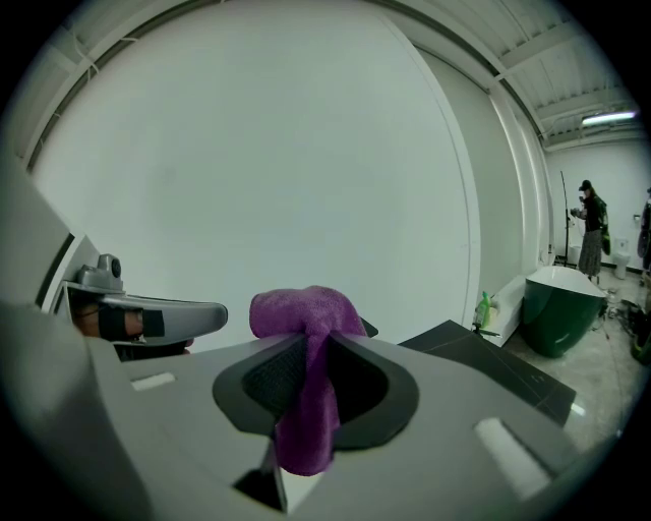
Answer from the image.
distance from camera to the spot at pixel (305, 262) (inches)?
14.1 inches.
Guess how far the spot at pixel (260, 203) is from the lens. Measure in inches.
It's about 12.7 inches away.
Under 5 inches from the camera, the spot at pixel (263, 129)?
No
Tell me how far into the scene the spot at pixel (441, 350) sits, measured from the camera. Measure in inches.
I'd say 14.2 inches.
For the log: distance between the spot at pixel (411, 282) and the spot at pixel (313, 158) (inches)?
Around 17.0 inches, point to point.
how far apart the spot at pixel (305, 262) and the spot at pixel (402, 188)
Measure in inches.
My estimate is 13.0 inches.
Quick one: depth of the spot at pixel (402, 188) (inches)?
15.0 inches.
Tell me the distance between the camera and the spot at pixel (313, 158). Measure in inches.
Estimated at 13.0 inches.
